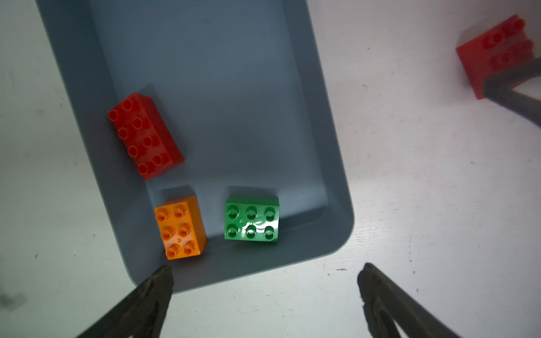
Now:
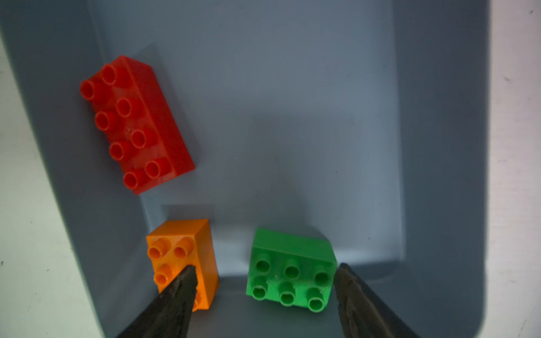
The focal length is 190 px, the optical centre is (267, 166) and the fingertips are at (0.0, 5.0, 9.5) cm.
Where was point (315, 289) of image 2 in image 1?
[267, 226]
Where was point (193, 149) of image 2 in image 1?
[183, 148]
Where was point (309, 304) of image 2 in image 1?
[265, 236]
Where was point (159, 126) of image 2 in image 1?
[159, 134]
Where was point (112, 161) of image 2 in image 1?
[130, 158]
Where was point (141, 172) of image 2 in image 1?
[149, 163]
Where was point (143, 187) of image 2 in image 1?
[151, 173]
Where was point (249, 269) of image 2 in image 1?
[225, 221]
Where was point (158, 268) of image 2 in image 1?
[163, 228]
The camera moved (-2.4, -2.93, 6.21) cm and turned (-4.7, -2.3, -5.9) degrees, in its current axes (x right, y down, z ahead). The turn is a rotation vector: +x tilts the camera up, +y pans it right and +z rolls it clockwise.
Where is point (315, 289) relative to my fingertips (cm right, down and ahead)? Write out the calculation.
In image 1: (267, 226)
Lens distortion: small
Without the rotation = (267, 226) rotated by (4.7, 2.3, 5.9) degrees = (269, 209)
Disparity in y = 209 − 289 = -80 px
Pixels from centre = 209 − 166 = 43 px
Depth = (focal length × move down − pixels from centre × move ahead) / disparity = (190 × (-2.93) − 43 × 6.21) / (-80) = (-556.7 − 267.03) / (-80) = -823.73 / (-80) = 10.3 cm
Right of the camera ≈ 2.6 cm
Down from the camera ≈ 6.3 cm
Offset = (right, down, depth) − fingertips = (2.6, 6.3, 10.3) − (0.0, 5.0, 9.5) = (2.6, 1.3, 0.8) cm
Between the fingers? maybe
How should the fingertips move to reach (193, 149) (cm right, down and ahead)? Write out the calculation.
In image 1: (183, 148)
Lens distortion: small
Without the rotation = (183, 148) rotated by (4.7, 2.3, 5.9) degrees = (194, 124)
Disparity in y = 124 − 149 = -25 px
Pixels from centre = 124 − 166 = -42 px
Depth = (focal length × move down − pixels from centre × move ahead) / disparity = (190 × (-2.93) − (-42) × 6.21) / (-25) = (-556.7 − (-260.82)) / (-25) = -295.88 / (-25) = 11.8 cm
Right of the camera = (x − centre x) × depth / focal length = (193 − 267) × 11.8 / 190 = -4.6 cm
Down from the camera = (y − centre y) × depth / focal length = (149 − 166) × 11.8 / 190 = -1.1 cm
Offset = (right, down, depth) − fingertips = (-4.6, -1.1, 11.8) − (0.0, 5.0, 9.5) = (-4.6, -6.1, 2.3) cm
Between the fingers? no
